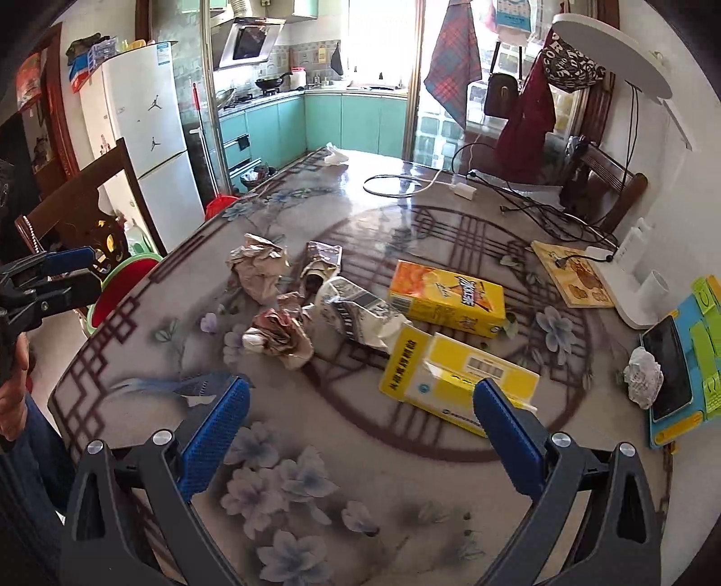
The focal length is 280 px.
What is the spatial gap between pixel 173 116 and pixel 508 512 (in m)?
2.117

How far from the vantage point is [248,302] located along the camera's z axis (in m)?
0.326

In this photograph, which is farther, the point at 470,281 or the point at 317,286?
the point at 317,286

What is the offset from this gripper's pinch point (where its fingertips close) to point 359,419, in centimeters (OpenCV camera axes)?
(-0.3, 6.8, 10.8)

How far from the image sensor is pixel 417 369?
0.746 ft

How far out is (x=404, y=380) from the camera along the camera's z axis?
0.771ft

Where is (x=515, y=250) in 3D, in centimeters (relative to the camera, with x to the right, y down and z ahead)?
(26.3, -9.1, 41.6)

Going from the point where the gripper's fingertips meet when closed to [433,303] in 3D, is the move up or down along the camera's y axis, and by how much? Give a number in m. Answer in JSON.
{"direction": "up", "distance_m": 0.037}

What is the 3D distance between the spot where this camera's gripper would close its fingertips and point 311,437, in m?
0.134

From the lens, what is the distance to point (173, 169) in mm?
1336

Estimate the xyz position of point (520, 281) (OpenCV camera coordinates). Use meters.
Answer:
(0.238, -0.034, 0.367)

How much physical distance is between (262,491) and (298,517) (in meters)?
0.039

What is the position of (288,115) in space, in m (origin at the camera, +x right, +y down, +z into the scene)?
(-0.704, -1.821, 2.166)

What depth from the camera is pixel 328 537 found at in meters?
0.163

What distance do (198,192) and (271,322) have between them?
6.779 feet

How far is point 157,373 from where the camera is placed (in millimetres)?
251

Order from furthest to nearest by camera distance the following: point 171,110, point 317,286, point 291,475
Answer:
point 171,110 → point 317,286 → point 291,475

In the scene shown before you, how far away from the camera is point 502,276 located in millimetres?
370

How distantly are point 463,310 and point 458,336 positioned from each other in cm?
3.7

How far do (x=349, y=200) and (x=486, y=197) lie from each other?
30.8 cm

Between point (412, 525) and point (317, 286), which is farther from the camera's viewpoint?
point (317, 286)

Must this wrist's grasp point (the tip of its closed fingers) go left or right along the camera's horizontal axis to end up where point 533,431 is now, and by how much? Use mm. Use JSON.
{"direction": "right", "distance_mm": 54}

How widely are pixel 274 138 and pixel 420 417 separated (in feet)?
8.782

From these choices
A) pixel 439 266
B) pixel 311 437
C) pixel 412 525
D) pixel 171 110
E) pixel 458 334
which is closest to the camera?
pixel 412 525

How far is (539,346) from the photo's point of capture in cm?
29.0

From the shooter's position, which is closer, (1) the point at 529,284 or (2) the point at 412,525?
(2) the point at 412,525

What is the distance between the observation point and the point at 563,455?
0.054m
